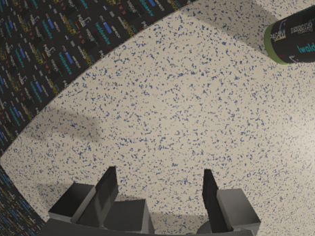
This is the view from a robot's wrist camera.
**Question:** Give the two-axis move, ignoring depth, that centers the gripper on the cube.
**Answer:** 35 millimeters left, 60 millimeters down.

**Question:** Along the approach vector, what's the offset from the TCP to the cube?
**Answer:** 24 millimeters.

